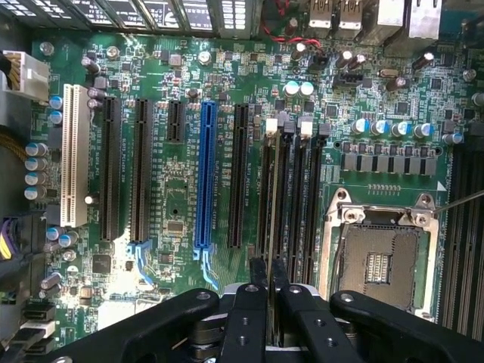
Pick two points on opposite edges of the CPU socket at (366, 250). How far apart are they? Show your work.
Real size ≈ 7.8 cm
Edges: (321, 247), (436, 256)
Size in the image = √((436 − 321)² + (256 − 247)²) = 115 px
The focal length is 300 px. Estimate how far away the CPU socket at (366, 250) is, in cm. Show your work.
Depth = focal length × real size / size in the image = 300 × 7.8 / 115 = 20.3 cm
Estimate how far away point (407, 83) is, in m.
0.189
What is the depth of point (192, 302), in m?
0.099
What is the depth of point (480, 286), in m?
0.195
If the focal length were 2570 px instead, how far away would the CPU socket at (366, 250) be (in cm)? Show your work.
Depth = focal length × real size / size in the image = 2570 × 7.8 / 115 = 174.3 cm
